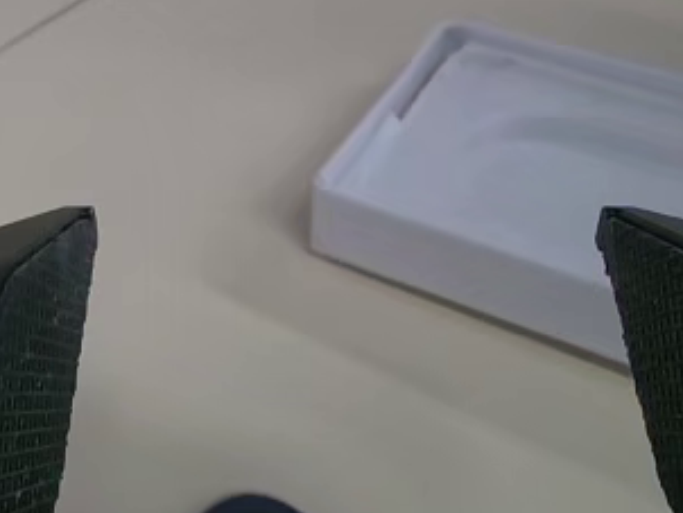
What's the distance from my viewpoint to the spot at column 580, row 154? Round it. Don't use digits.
twenty-six centimetres
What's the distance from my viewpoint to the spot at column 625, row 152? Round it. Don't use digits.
twenty-six centimetres
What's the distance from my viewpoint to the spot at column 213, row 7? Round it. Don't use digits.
thirty-one centimetres
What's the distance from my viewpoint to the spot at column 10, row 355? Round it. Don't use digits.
seven centimetres
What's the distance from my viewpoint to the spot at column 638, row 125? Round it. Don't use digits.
twenty-seven centimetres
